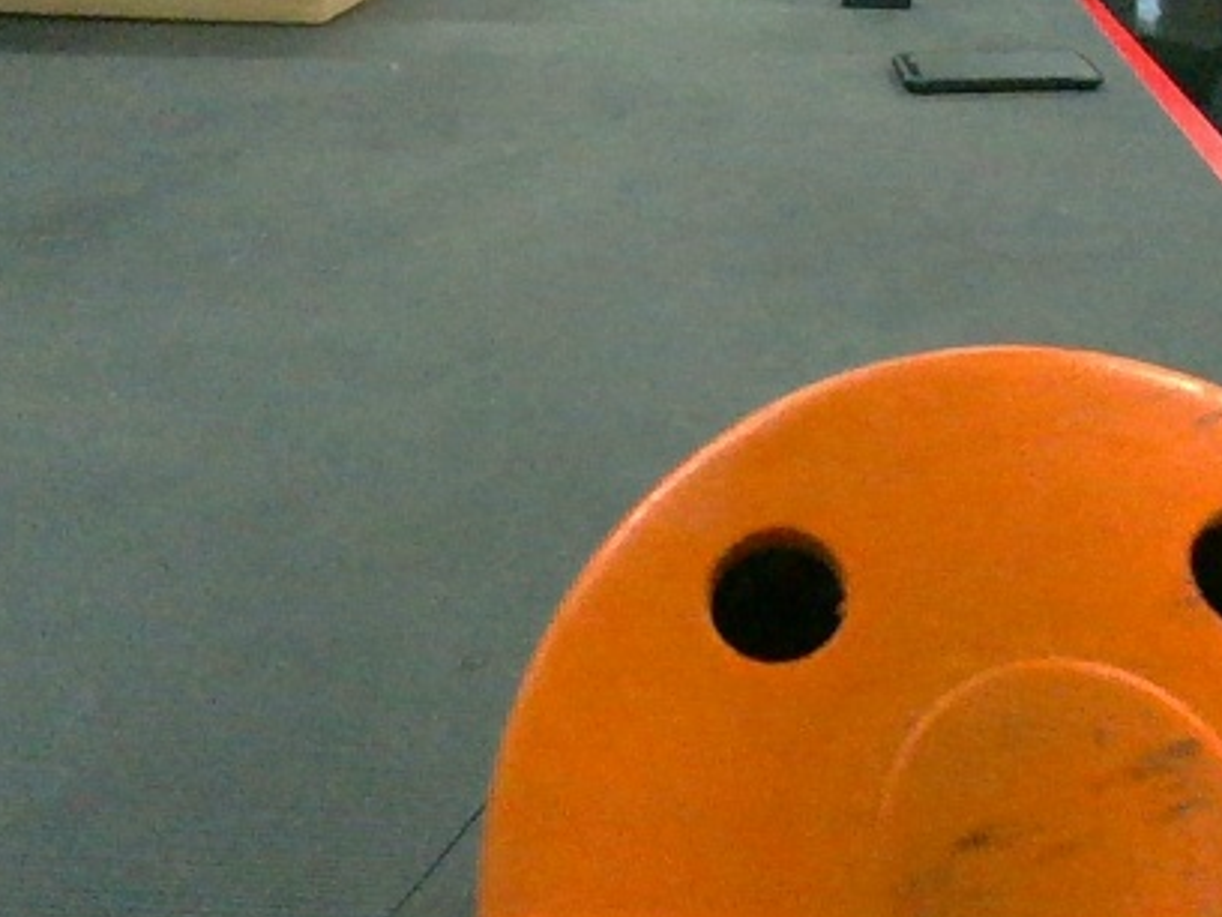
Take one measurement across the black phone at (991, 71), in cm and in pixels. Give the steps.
Physical span ~ 17.1 cm
Edge pixels: (897, 73), (1097, 69)
Span in pixels = sqrt((1097 - 897)**2 + (73 - 69)**2) = 200 px
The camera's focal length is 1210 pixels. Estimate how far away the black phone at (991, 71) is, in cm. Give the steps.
Distance from the camera = focal length * physical span / span in pixels = 1210 * 17.1 / 200 = 103.5 cm
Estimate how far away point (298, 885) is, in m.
0.34
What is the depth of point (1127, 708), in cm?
7.8
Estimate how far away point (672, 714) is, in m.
0.08
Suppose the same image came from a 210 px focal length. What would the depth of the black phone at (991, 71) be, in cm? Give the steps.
Distance from the camera = focal length * physical span / span in pixels = 210 * 17.1 / 200 = 18.0 cm
